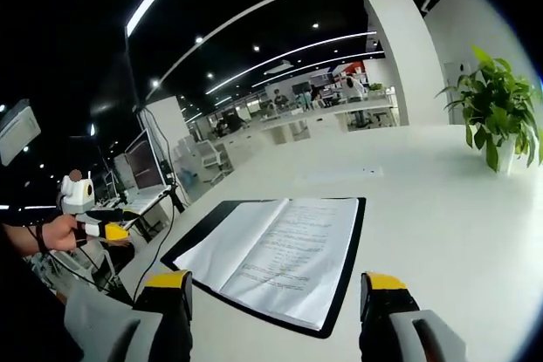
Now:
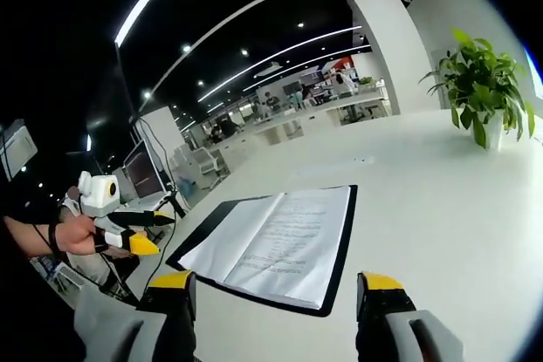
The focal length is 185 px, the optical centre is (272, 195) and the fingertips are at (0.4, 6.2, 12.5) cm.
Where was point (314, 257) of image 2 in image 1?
[318, 273]
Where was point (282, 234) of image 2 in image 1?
[284, 245]
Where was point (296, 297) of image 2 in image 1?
[296, 317]
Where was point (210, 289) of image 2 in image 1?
[206, 295]
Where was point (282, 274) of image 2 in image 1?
[283, 289]
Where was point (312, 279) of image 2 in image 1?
[315, 299]
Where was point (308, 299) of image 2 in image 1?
[309, 320]
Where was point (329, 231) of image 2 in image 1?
[335, 246]
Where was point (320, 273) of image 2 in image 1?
[323, 293]
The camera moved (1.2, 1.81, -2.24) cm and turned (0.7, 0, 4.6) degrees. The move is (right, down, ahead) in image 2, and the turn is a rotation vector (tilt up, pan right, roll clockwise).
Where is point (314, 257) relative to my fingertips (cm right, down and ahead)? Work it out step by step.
Match in image 1: (318, 273)
Lens distortion: too large to triangulate
Depth by eye: about 27.6 cm
Right of the camera: about 6.6 cm
Down from the camera: about 9.7 cm
From the fingertips = (right, down, depth) - fingertips = (6.6, 9.7, 27.6) - (0.4, 6.2, 12.5) = (6.2, 3.5, 15.1) cm
Between the fingers? no
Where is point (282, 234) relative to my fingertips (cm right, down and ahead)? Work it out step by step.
Match in image 1: (284, 245)
Lens distortion: too large to triangulate
Depth by eye: about 36.5 cm
Right of the camera = (x - centre x) * depth / focal length = (282 - 272) * 36.5 / 185 = 2.0 cm
Down from the camera = (y - centre y) * depth / focal length = (234 - 195) * 36.5 / 185 = 7.7 cm
From the fingertips = (right, down, depth) - fingertips = (2.0, 7.7, 36.5) - (0.4, 6.2, 12.5) = (1.6, 1.5, 24.0) cm
Between the fingers? no
